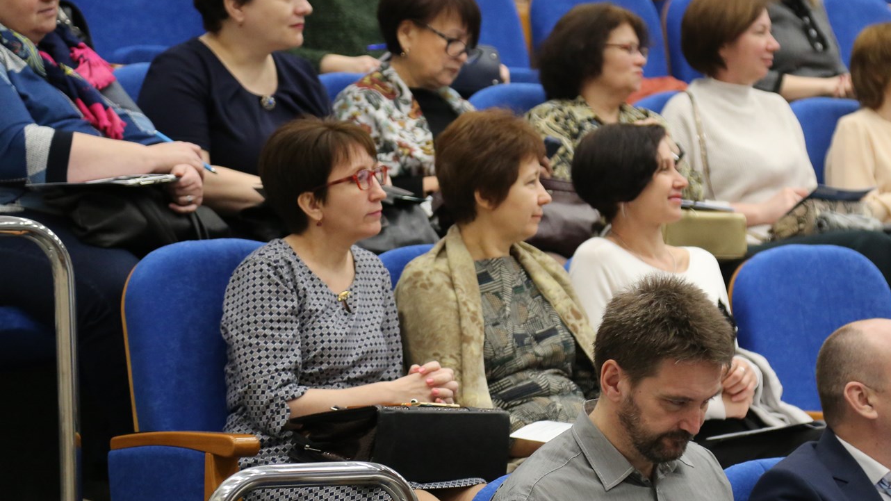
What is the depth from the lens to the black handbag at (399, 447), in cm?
460.5
